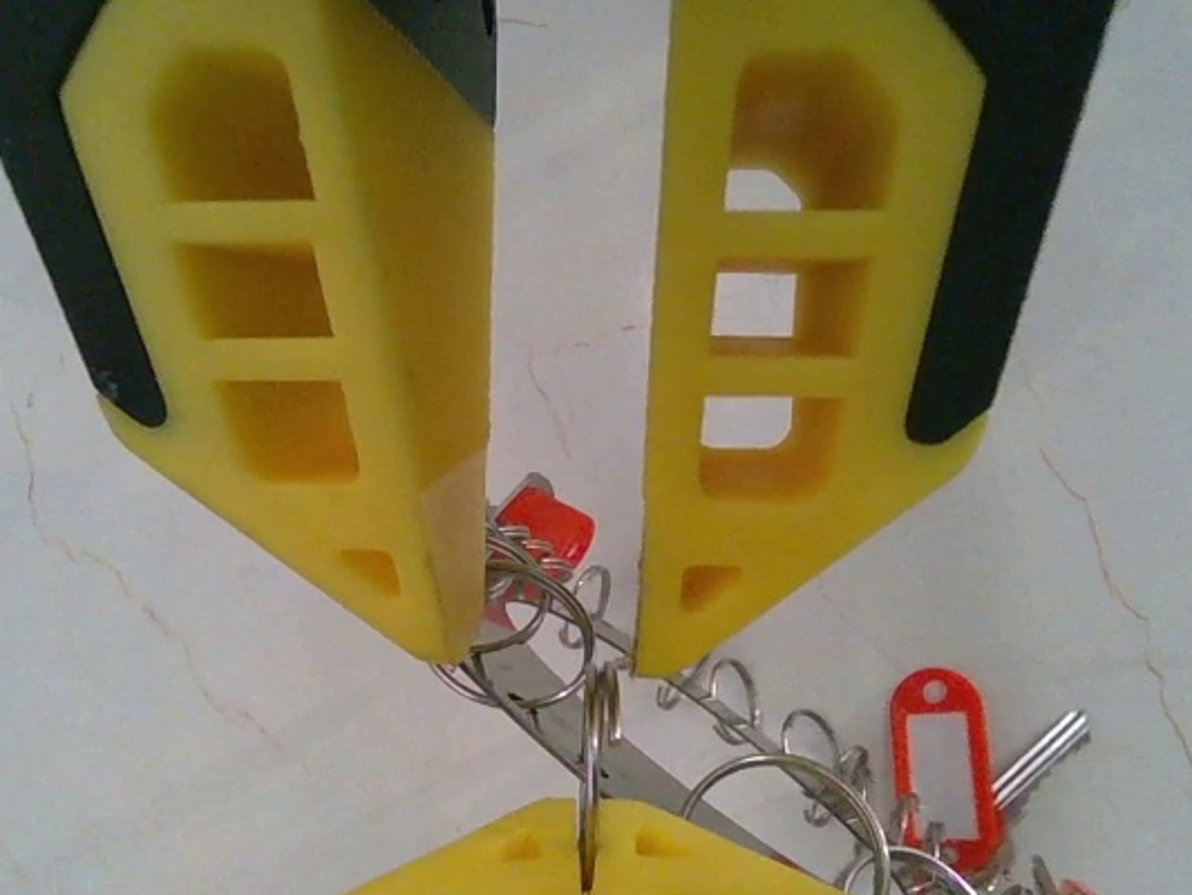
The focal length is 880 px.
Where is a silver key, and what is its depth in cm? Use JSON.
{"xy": [1065, 735], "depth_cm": 21.2}
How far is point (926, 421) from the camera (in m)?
0.067
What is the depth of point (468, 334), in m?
0.093
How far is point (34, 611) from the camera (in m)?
0.364
